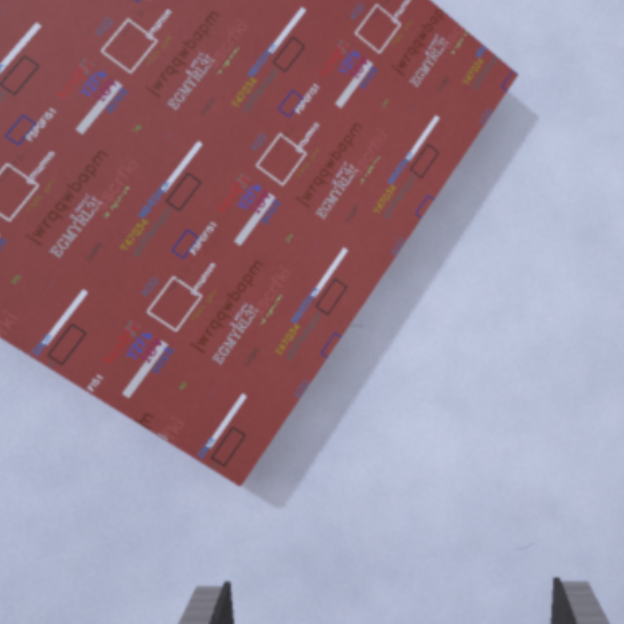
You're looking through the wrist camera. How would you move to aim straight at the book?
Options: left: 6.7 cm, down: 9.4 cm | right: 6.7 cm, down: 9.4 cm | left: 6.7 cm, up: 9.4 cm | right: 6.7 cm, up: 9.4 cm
left: 6.7 cm, up: 9.4 cm
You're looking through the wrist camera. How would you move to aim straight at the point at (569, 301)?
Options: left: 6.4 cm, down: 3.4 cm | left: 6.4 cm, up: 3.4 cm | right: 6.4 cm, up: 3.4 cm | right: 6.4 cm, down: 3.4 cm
right: 6.4 cm, up: 3.4 cm
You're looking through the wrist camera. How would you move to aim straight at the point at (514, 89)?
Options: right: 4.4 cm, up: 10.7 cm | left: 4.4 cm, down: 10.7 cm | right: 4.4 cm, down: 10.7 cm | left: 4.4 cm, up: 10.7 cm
right: 4.4 cm, up: 10.7 cm
